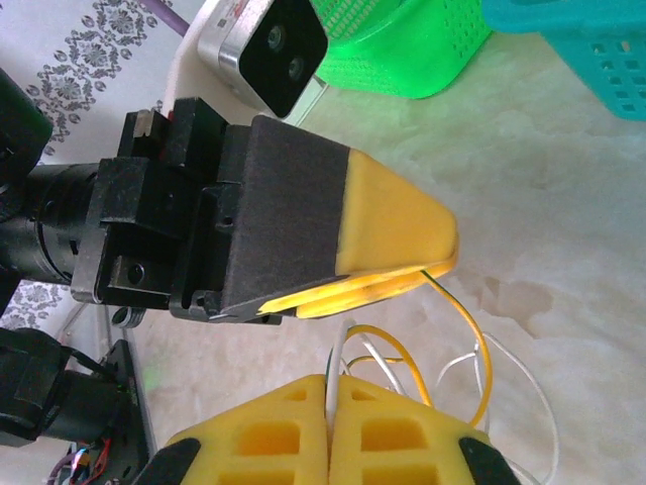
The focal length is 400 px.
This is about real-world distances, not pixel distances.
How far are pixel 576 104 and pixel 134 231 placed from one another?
0.908 feet

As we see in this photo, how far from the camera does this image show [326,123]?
453 mm

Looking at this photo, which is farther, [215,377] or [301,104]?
[301,104]

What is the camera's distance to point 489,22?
18.7cm

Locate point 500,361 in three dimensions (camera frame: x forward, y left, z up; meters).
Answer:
(0.209, -0.094, -0.061)

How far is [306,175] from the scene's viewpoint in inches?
4.28

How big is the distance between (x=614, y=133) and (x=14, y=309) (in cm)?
78.5

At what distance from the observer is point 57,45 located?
0.525 m

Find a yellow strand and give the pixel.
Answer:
(486, 354)

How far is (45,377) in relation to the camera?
1.152ft

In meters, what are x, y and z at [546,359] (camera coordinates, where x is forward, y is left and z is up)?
(0.195, -0.111, -0.056)

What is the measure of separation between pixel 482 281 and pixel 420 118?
17.6 cm

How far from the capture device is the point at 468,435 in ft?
0.211

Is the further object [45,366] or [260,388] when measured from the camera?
[45,366]

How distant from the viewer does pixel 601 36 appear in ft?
0.552

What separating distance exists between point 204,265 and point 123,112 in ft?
1.889

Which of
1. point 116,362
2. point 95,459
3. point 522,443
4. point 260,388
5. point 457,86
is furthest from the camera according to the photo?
point 116,362

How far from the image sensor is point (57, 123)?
558 millimetres
